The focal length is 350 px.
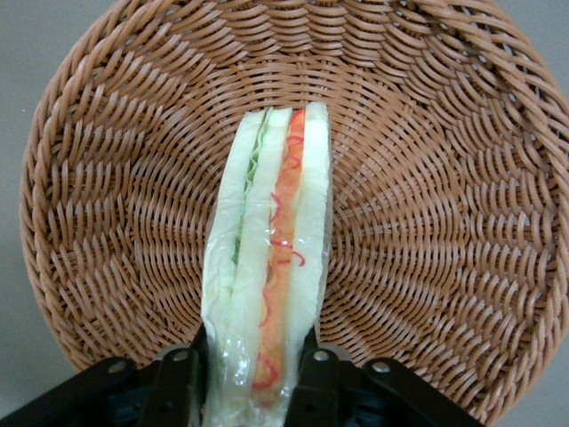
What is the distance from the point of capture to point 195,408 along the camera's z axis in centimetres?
10.2

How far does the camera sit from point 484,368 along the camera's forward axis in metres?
0.192

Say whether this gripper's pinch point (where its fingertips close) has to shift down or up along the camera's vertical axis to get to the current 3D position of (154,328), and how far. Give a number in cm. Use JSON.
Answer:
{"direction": "down", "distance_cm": 2.4}

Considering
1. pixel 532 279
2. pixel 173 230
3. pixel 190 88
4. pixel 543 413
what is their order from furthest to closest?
pixel 543 413
pixel 173 230
pixel 190 88
pixel 532 279

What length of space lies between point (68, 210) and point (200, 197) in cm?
7.5

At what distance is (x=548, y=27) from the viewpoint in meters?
0.194

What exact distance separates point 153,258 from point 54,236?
5.8 centimetres

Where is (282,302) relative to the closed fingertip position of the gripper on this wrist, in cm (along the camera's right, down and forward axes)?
(1.0, -2.1, -3.4)

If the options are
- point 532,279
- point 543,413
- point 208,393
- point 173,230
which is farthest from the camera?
point 543,413

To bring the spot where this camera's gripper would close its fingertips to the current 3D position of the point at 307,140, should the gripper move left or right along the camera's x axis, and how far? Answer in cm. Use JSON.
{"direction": "right", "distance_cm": 2.2}

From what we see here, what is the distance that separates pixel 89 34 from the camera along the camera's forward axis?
0.525ft

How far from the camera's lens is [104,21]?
157 millimetres

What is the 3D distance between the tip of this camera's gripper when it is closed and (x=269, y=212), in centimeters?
5.9

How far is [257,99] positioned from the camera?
203 mm

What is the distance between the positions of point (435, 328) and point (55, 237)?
0.782 feet

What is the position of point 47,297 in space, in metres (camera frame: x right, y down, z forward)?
(-0.136, 0.045, 0.194)

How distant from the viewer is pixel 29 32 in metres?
0.215

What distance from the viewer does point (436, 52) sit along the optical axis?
163 mm

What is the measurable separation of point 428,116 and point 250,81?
10.4 cm

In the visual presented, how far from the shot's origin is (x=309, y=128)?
0.539 feet

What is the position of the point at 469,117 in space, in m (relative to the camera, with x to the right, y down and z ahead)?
(0.096, -0.053, 0.180)

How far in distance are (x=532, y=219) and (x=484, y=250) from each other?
0.034 m

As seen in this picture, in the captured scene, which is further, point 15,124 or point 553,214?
point 15,124

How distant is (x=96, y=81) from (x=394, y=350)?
9.34 inches

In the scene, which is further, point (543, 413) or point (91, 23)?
point (543, 413)

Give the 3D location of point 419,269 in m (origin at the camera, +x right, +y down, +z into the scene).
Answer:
(0.082, 0.031, 0.212)
